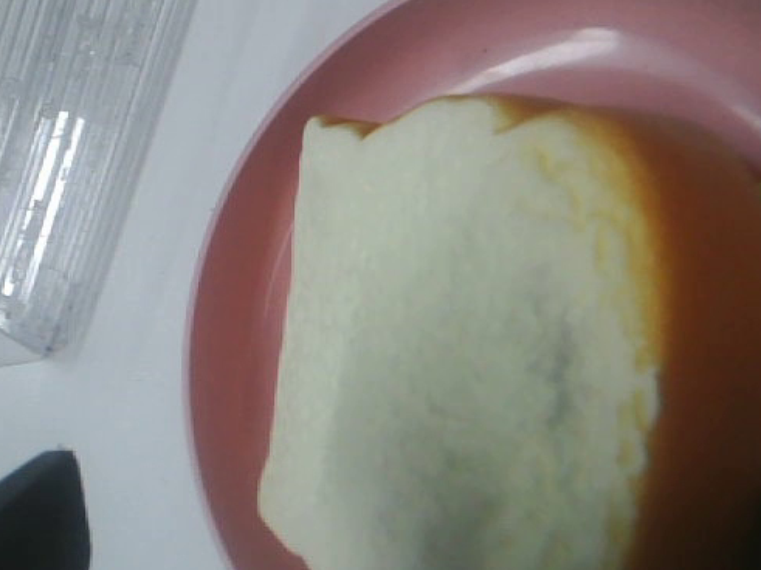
To line up with the plate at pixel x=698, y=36, the gripper must shift right.
The remaining forward travel before the fingers are even with the plate is 9.3 centimeters.
The up/down offset of the plate from the tool axis, in the end effector's frame, is 6.3 centimeters up.
